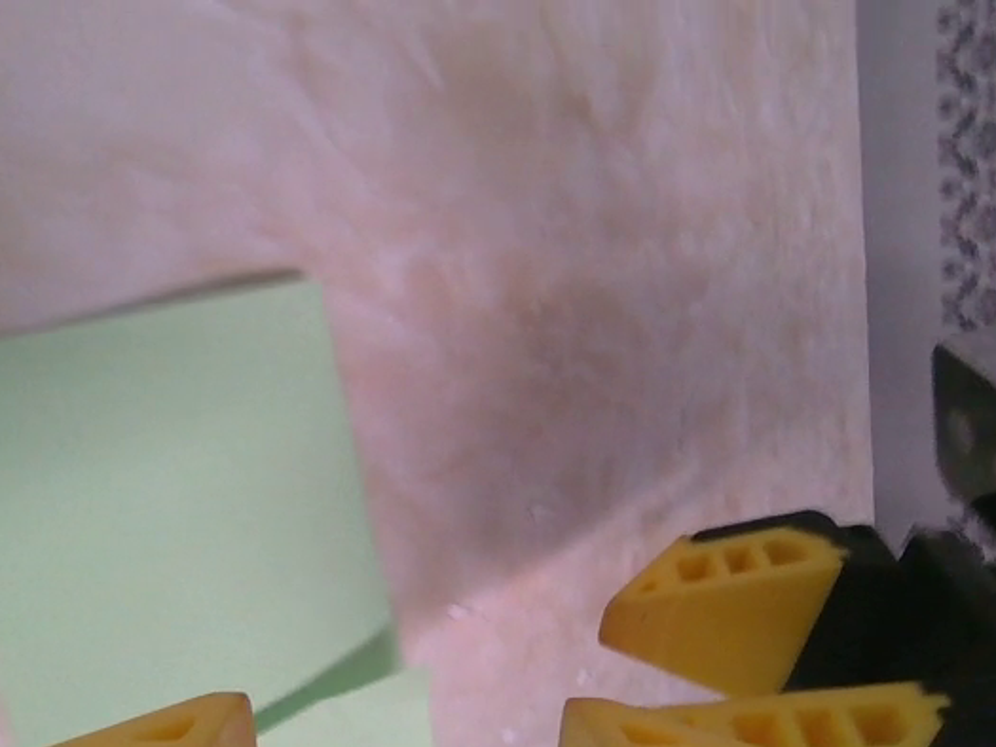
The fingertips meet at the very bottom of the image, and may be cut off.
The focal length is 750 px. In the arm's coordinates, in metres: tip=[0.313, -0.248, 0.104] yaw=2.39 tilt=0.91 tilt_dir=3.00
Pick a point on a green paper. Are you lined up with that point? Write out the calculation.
Green paper: pixel (141, 474)
Where the gripper would land if lowered straight down: (95, 626)
Gap right in the image ≈ 0.009 m
Gap up in the image ≈ 0.032 m
Image right, in the arm's axes = (cos(yaw), sin(yaw)) = (cos(2.39), sin(2.39)) = (-0.731, 0.683)
Image up, in the arm's axes = (-sin(yaw), cos(yaw)) = (-0.683, -0.731)
Move = gap right * image right + gap up * image up = 0.009 * (-0.731, 0.683) + 0.032 * (-0.683, -0.731) = (-0.028, -0.017) m
New position = tip + move = (0.313, -0.248) + (-0.028, -0.017) = (0.285, -0.265) m
Distance to move = sqrt((-0.028)^2 + (-0.017)^2) = 0.033 m
Lined up (within 0.02 m)? 0.033 >= 0.02, so no
